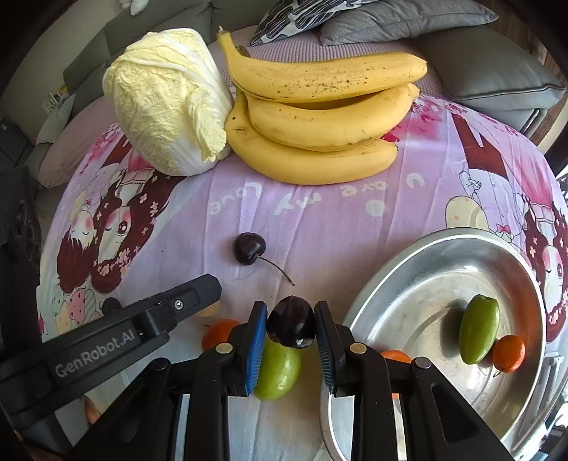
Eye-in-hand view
the depth at the spot at (x=460, y=310) in m? 0.141
Is the spot at (x=349, y=300) or is the spot at (x=405, y=374) the farther one from the camera? spot at (x=349, y=300)
How far into the scene is the spot at (x=320, y=315), counting from the camera in m? 0.107
Along the viewing direction, how far away is the spot at (x=313, y=174) in m? 0.187
Tell me the distance between the camera and the spot at (x=392, y=367). Give it in m. 0.072
Distance of the spot at (x=207, y=137) from the lens in m? 0.134
